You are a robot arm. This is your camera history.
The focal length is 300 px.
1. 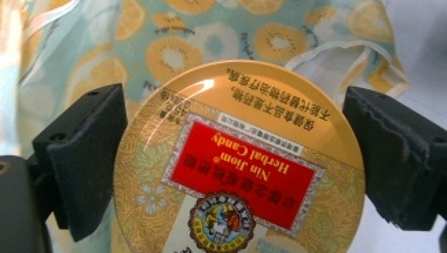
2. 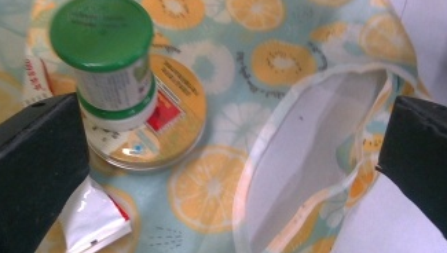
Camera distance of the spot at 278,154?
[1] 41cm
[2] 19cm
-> 2
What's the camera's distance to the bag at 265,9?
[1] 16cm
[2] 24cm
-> 2
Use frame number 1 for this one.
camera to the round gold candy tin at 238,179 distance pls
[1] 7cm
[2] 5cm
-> 1
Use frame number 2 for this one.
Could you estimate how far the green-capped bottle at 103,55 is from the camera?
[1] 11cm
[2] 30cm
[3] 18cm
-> 1
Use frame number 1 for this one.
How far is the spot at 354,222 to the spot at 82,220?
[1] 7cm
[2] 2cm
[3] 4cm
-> 1
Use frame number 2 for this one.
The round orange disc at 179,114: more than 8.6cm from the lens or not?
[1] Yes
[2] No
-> 1
